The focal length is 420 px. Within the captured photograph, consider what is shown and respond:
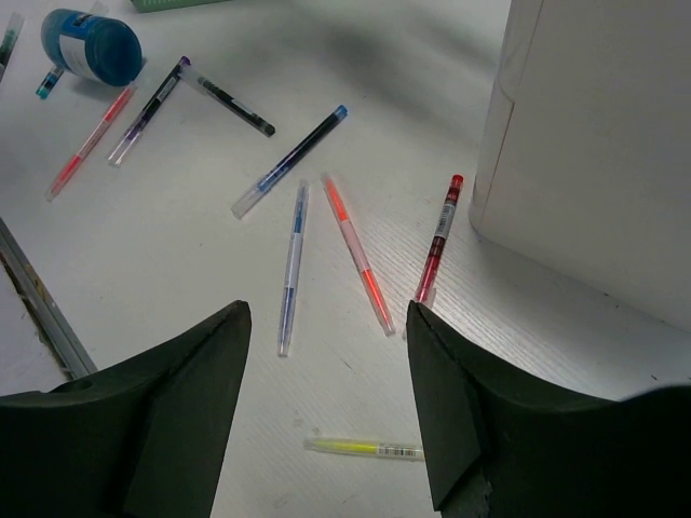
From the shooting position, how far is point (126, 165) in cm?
42.7

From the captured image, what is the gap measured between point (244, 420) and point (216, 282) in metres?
0.117

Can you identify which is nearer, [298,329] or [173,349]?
[173,349]

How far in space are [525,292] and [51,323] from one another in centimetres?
40.7

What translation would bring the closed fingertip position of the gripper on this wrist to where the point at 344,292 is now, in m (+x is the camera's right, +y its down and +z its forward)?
(0.006, 0.006, 0.191)

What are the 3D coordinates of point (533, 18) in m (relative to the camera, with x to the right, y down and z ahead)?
(0.071, -0.094, 0.159)

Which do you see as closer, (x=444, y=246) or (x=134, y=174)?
(x=444, y=246)

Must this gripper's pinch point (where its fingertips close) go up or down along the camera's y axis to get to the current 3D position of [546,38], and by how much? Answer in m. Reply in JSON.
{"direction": "up", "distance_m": 0.104}

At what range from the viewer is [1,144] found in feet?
1.547

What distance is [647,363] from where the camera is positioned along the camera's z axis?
0.285 m

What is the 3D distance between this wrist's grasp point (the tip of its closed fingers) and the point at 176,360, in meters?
0.065

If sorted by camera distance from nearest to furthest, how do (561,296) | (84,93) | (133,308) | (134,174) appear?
(561,296), (133,308), (134,174), (84,93)

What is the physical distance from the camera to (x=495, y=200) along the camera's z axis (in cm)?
27.8

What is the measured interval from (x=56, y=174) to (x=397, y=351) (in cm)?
39.9

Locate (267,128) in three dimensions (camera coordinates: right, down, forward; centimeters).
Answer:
(-7.5, -13.1, 40.4)

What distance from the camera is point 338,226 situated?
1.186 ft

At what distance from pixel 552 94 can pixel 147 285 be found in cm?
34.2

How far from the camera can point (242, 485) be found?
30.5 centimetres

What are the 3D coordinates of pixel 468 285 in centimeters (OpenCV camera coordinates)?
(9.4, 1.5, 32.5)

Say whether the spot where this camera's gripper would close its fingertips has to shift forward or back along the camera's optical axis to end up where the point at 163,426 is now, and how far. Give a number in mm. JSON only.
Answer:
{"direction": "back", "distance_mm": 69}

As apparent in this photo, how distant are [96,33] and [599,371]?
0.533 m

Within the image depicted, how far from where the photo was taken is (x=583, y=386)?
287 mm

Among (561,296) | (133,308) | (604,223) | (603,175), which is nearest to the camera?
(603,175)

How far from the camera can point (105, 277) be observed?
0.386 m

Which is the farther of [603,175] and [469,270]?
[469,270]

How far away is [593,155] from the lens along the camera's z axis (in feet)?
0.644

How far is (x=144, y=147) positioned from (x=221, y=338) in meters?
0.386
